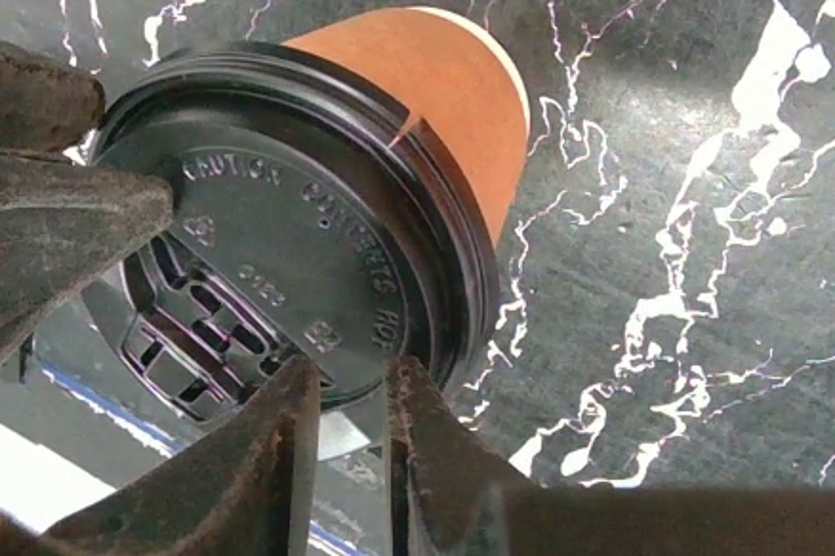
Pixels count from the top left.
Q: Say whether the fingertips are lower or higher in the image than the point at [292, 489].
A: higher
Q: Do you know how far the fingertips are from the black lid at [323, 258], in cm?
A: 2.1 centimetres
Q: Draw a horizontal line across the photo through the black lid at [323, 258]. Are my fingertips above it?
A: no
